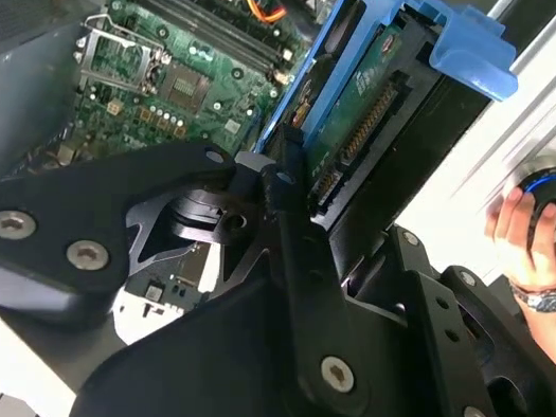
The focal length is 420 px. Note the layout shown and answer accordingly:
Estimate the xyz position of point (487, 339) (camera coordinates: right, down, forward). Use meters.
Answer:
(0.052, 0.032, 0.102)

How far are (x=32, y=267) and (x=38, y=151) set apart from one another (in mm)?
394

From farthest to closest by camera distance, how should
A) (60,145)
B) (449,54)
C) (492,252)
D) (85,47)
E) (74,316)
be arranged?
1. (492,252)
2. (60,145)
3. (85,47)
4. (449,54)
5. (74,316)

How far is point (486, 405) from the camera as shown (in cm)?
7.1

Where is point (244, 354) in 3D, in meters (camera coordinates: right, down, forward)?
(-0.005, 0.023, 0.069)

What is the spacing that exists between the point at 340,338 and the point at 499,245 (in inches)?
17.54

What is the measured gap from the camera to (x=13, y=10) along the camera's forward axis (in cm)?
30.4

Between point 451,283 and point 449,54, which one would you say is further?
point 451,283

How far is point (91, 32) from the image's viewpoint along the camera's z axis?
14.00 inches

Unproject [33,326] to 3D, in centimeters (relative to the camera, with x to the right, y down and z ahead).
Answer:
(-3.7, 1.8, 6.5)

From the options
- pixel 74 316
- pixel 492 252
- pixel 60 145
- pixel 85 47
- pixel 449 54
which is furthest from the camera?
pixel 492 252

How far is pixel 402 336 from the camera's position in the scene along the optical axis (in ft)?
0.287

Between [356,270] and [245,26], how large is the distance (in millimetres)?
287

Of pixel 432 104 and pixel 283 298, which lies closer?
pixel 283 298

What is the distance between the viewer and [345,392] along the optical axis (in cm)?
6.2

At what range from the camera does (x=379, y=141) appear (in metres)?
0.113

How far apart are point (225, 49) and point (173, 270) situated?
20.7 centimetres

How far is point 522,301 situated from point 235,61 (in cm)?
45.0

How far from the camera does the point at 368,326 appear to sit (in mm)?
85

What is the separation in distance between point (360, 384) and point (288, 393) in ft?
0.036

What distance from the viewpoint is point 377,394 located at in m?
0.071

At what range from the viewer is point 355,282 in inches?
5.01

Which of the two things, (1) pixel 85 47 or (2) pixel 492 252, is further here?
(2) pixel 492 252
